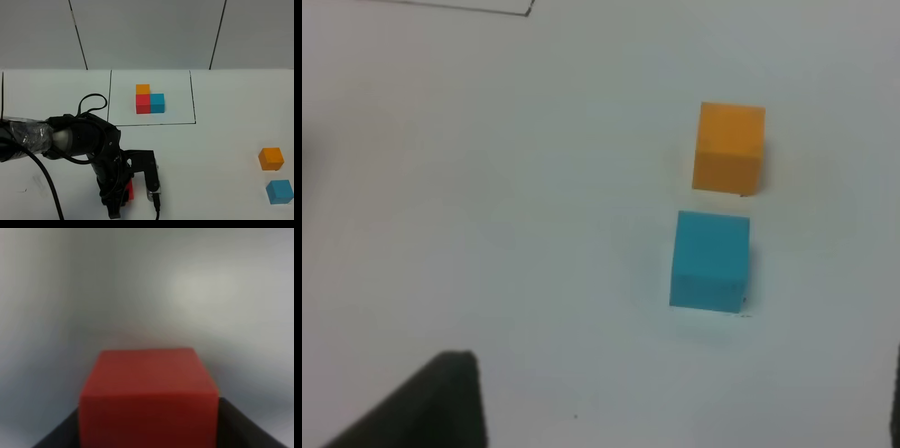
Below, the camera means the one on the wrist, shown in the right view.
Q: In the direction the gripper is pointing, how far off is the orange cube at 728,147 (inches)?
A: 11.6
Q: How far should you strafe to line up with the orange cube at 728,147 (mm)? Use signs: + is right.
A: 47
